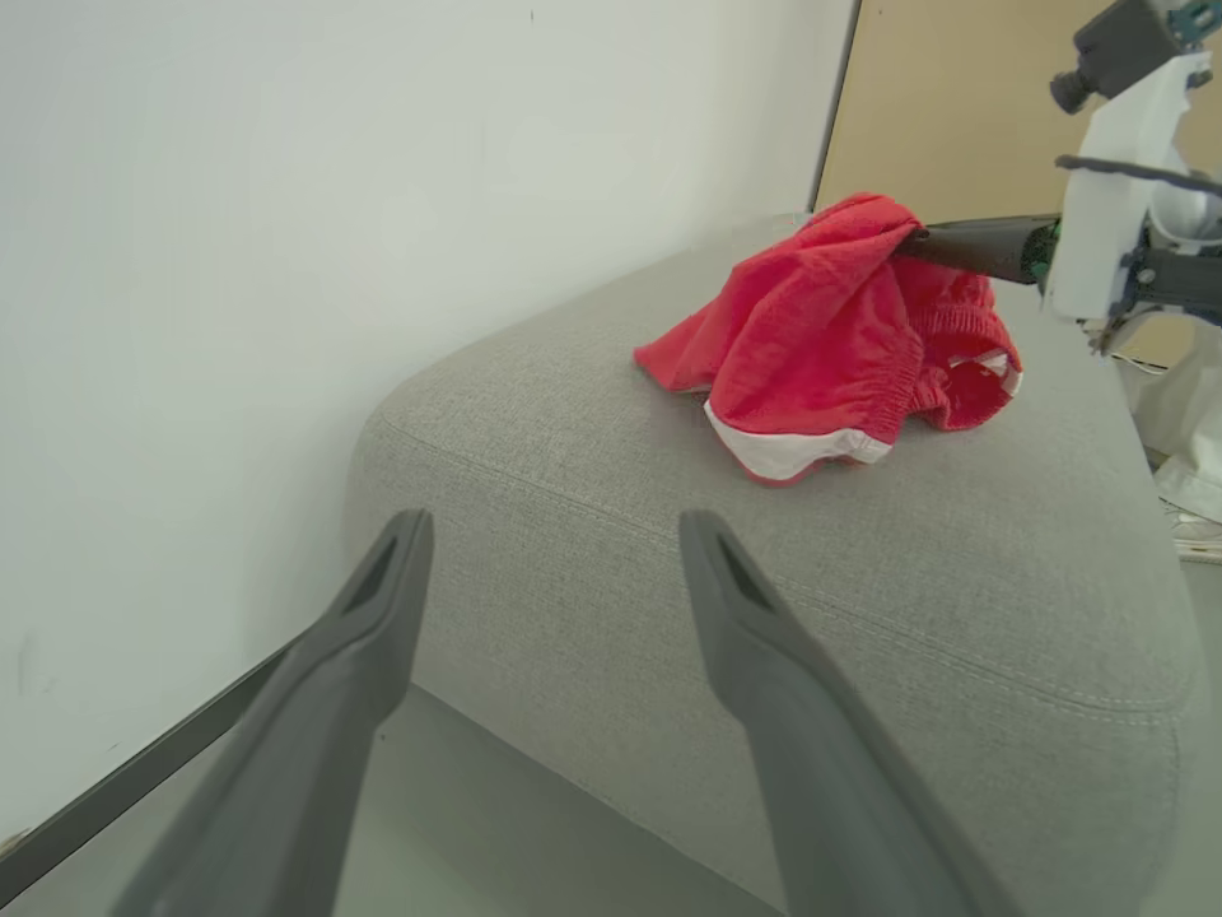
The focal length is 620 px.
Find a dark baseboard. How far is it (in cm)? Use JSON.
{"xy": [40, 851], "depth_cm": 47.0}
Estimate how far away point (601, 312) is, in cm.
57.6
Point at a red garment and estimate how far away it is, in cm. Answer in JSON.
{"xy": [849, 339], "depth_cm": 33.5}
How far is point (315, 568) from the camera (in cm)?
64.6
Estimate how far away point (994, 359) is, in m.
0.37
